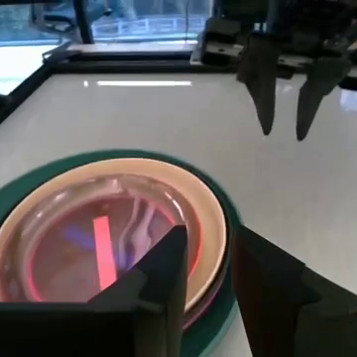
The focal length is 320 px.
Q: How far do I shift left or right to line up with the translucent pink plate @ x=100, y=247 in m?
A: 0.074 m to the left
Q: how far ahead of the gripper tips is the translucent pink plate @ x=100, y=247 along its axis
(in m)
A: 0.135 m
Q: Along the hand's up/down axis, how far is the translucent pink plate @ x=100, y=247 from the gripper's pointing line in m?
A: 0.087 m down
